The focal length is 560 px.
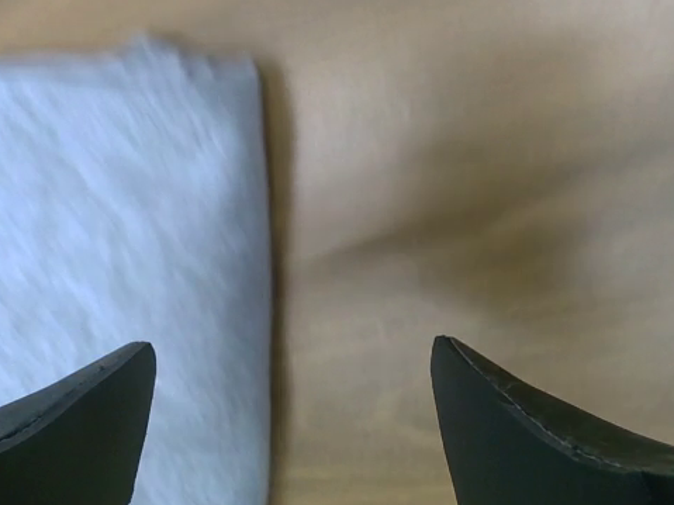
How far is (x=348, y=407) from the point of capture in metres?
0.20

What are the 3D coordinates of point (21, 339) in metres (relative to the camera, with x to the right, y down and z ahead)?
(-0.135, 0.037, 0.230)

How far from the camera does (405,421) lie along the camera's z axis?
19.7cm

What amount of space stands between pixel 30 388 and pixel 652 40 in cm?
25.8

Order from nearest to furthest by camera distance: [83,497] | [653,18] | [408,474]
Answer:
[83,497] → [653,18] → [408,474]

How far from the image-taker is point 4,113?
0.687 feet

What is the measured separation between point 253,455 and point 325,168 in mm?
112

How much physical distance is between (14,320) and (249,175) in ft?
0.42

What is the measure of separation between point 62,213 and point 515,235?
16.6cm

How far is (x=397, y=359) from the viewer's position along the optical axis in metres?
0.19

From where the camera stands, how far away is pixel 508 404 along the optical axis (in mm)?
97

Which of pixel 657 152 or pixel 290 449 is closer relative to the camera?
pixel 657 152

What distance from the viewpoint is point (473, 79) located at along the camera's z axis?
0.16 metres

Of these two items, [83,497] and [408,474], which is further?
[408,474]

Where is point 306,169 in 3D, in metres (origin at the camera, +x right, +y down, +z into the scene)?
(-0.010, -0.027, 0.182)

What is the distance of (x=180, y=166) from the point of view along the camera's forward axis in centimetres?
19.2

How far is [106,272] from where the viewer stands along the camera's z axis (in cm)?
20.8

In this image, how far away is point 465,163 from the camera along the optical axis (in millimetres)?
167

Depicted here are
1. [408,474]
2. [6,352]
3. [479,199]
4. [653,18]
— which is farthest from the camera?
[6,352]

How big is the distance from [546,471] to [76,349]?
19.7cm

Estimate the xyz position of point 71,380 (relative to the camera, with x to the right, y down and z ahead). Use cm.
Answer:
(-5.4, 2.6, 10.9)

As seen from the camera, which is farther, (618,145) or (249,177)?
(249,177)
